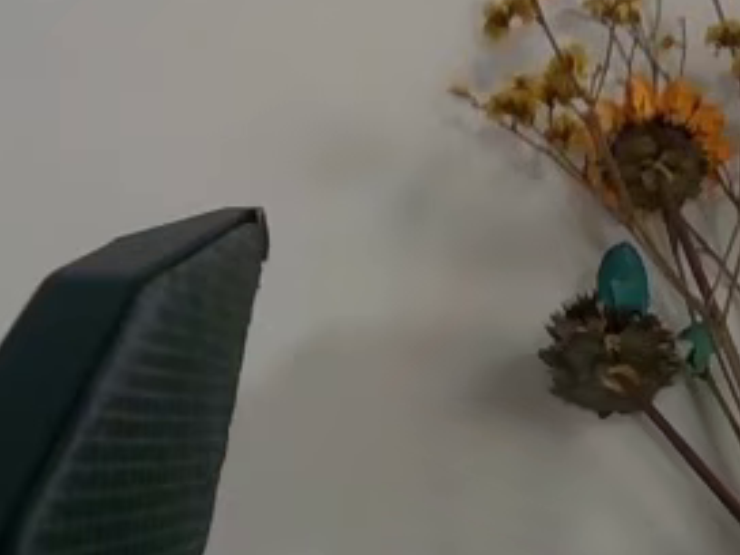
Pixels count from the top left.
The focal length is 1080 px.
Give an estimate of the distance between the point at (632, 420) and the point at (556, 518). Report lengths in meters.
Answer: 0.027 m
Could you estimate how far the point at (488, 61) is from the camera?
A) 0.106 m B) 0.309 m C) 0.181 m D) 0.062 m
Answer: B
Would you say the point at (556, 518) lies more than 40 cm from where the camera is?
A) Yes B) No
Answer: B
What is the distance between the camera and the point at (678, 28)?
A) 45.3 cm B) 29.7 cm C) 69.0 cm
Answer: B
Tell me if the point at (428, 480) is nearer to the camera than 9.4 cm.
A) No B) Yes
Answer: A
